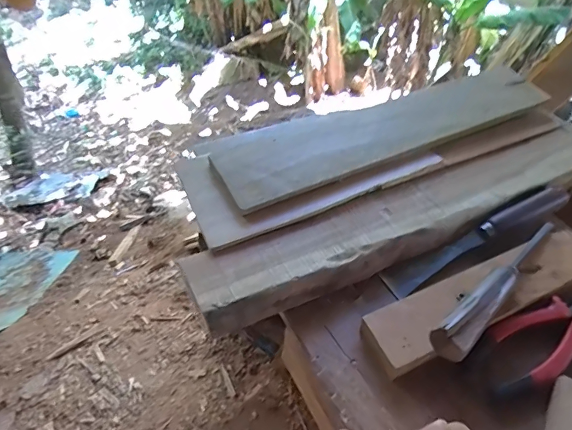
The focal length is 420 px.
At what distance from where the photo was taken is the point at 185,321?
1.341m

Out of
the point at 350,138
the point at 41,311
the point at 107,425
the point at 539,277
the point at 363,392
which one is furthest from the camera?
the point at 41,311

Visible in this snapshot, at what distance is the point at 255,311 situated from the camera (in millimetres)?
414

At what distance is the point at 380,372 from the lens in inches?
15.50

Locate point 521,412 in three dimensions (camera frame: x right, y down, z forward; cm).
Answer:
(20.2, 16.9, 35.8)

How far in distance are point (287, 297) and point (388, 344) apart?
0.107 metres

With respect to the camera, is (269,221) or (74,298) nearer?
(269,221)

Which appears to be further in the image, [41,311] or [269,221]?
[41,311]

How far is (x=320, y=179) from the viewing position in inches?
19.53

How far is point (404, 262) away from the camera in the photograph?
471 mm

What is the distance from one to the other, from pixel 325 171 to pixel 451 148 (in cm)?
18.4

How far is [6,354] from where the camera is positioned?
1299 mm

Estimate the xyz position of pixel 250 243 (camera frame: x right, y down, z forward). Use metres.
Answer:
(-0.038, 0.030, 0.448)

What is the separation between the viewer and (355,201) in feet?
1.634

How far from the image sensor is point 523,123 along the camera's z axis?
0.596 m

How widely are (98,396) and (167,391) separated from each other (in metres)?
0.190

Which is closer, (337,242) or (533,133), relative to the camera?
(337,242)

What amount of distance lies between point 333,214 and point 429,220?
11.0cm

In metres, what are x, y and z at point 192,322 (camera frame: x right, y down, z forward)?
(-0.301, 0.345, 1.333)

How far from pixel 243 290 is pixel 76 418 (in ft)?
3.158

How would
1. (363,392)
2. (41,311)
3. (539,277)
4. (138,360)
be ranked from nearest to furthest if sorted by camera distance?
(363,392), (539,277), (138,360), (41,311)

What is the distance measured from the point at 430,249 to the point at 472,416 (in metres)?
0.181

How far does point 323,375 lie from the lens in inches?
15.42
